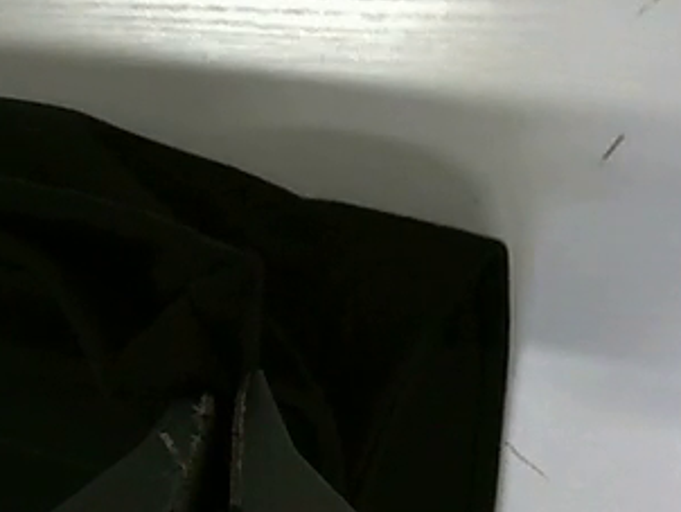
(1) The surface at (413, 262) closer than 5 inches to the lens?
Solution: no
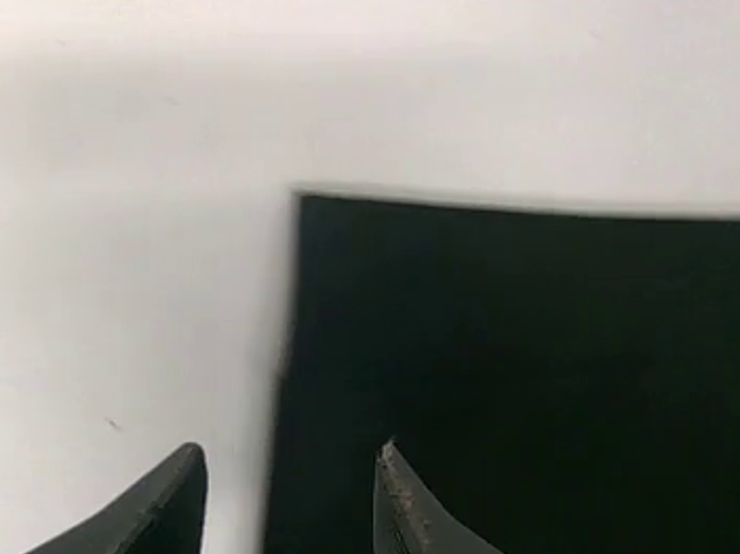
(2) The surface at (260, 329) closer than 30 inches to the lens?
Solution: yes
